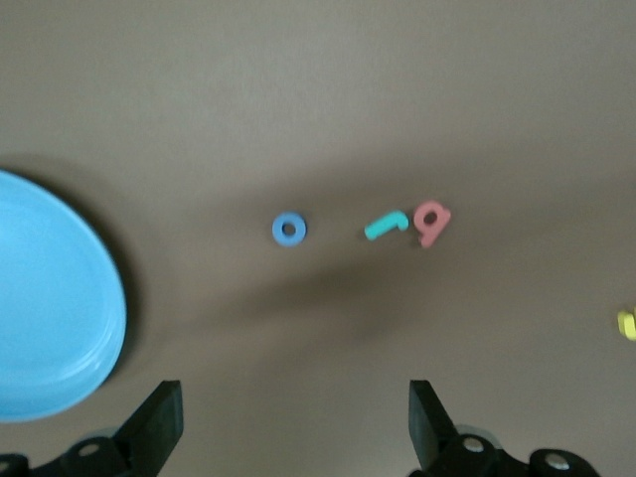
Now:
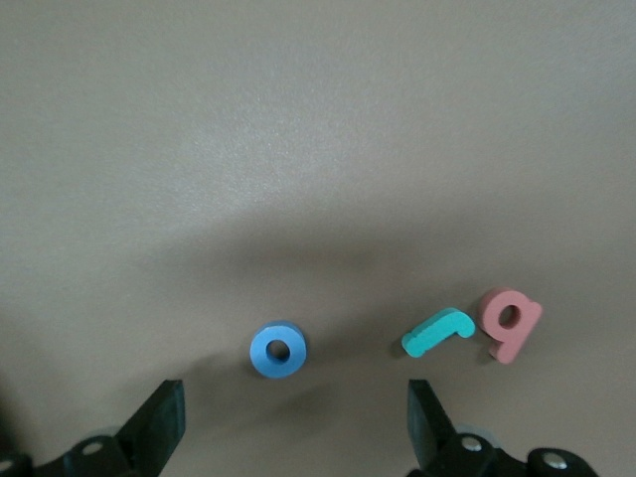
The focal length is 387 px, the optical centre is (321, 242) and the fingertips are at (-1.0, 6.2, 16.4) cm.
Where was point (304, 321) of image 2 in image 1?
[305, 212]
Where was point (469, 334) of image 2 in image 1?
[405, 228]
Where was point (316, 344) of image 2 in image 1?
[312, 227]
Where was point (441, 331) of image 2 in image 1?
[388, 225]
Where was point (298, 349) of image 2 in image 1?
[301, 229]
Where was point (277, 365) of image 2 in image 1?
[288, 238]
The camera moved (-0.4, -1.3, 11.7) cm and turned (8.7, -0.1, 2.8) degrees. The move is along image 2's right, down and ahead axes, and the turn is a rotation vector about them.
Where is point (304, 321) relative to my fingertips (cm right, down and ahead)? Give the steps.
In image 1: (305, 212)
Lens distortion: small
Without the rotation = (305, 212) rotated by (-8.7, 0.1, -2.8) degrees = (306, 272)
Parallax in y = 272 - 321 = -49 px
Pixels from centre = 272 - 242 = 30 px
Depth = (focal length · move down - pixels from centre · move ahead) / parallax = (387 · (-1.3) - 30 · 11.7) / (-49) = (-503.1 - 351) / (-49) = -854.1 / (-49) = 17.4 cm
Right of the camera = (x - centre x) · depth / focal length = (304 - 321) · 17.4 / 387 = -0.8 cm
Down from the camera = (y - centre y) · depth / focal length = (321 - 242) · 17.4 / 387 = 3.6 cm
Offset = (right, down, depth) - fingertips = (-0.8, 3.6, 17.4) - (-1.0, 6.2, 16.4) = (0.2, -2.6, 1.0) cm
Between the fingers? no
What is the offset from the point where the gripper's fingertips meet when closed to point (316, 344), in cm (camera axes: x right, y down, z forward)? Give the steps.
In image 1: (312, 227)
Lens distortion: small
Without the rotation = (312, 227) rotated by (-8.7, 0.1, -2.8) degrees = (313, 286)
Parallax in y = 286 - 344 = -58 px
Pixels from centre = 286 - 242 = 44 px
Depth = (focal length · move down - pixels from centre · move ahead) / parallax = (387 · (-1.3) - 44 · 11.7) / (-58) = (-503.1 - 514.8) / (-58) = -1017.9 / (-58) = 17.6 cm
Right of the camera = (x - centre x) · depth / focal length = (316 - 321) · 17.6 / 387 = -0.2 cm
Down from the camera = (y - centre y) · depth / focal length = (344 - 242) · 17.6 / 387 = 4.6 cm
Offset = (right, down, depth) - fingertips = (-0.2, 4.6, 17.6) - (-1.0, 6.2, 16.4) = (0.8, -1.6, 1.2) cm
Between the fingers? maybe
